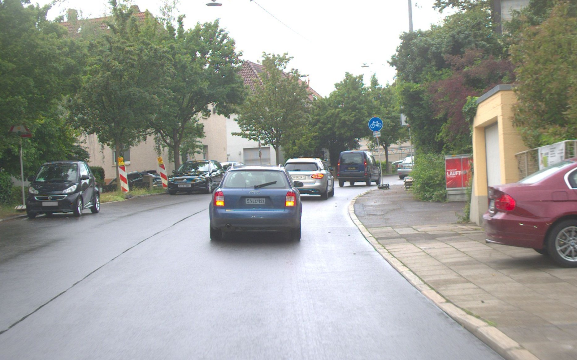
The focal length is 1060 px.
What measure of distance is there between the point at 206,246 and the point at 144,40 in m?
27.8

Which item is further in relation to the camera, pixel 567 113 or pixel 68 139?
pixel 68 139

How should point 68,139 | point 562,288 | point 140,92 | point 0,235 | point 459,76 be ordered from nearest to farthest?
point 562,288
point 0,235
point 459,76
point 140,92
point 68,139

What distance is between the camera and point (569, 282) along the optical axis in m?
12.2

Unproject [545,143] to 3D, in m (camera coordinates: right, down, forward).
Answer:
(4.39, -0.63, 18.12)

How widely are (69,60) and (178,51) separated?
14.5m

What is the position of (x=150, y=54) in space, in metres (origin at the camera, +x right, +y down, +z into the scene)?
(-5.67, -5.14, 43.69)

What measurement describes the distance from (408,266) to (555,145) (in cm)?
371

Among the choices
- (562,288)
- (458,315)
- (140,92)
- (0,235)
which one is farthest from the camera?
(140,92)

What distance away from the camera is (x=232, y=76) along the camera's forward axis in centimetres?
5177

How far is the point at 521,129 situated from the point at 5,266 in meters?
9.39

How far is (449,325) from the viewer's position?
9.94 metres

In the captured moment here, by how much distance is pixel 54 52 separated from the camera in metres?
29.0

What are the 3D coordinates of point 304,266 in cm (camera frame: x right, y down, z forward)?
(24, 124, 1540)

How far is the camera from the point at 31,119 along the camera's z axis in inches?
1247

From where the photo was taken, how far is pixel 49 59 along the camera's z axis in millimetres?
30144

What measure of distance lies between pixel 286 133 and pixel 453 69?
33.3 meters

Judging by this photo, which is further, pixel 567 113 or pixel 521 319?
pixel 567 113

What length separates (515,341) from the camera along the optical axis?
8.49 metres

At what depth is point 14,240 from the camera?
66.3ft

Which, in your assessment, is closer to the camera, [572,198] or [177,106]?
[572,198]

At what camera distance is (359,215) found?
2687cm

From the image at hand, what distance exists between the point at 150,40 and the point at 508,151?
33.0 meters
